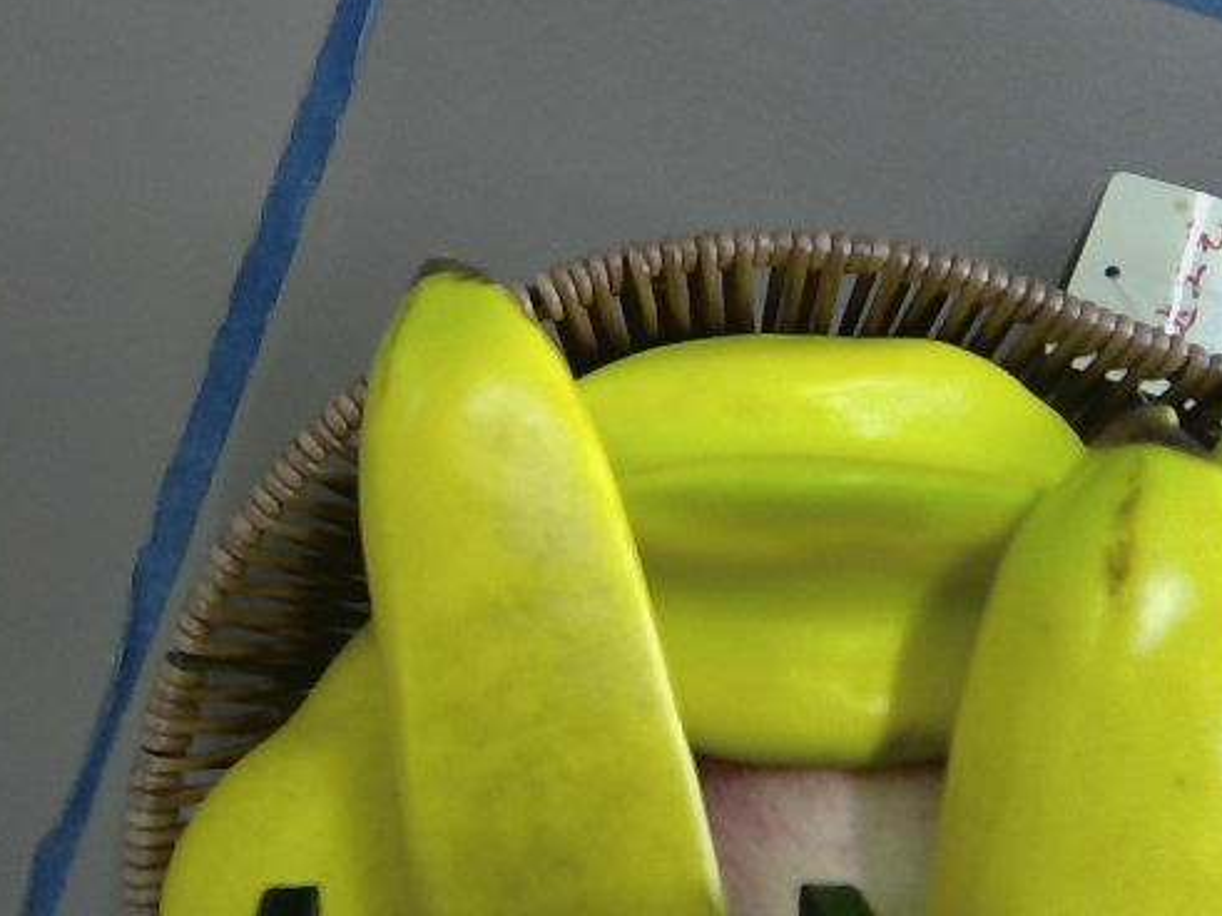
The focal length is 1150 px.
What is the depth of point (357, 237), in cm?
25.1
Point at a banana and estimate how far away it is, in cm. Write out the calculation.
Location: (551, 797)
Edge pixels: (374, 610), (642, 584)
Span in the image = sqrt((642 - 374)**2 + (610 - 584)**2) = 269 px
True span ~ 3.6 cm
Distance = focal length * true span / span in the image = 1150 * 3.6 / 269 = 15.4 cm
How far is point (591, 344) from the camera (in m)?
0.211
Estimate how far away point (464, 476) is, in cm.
14.6
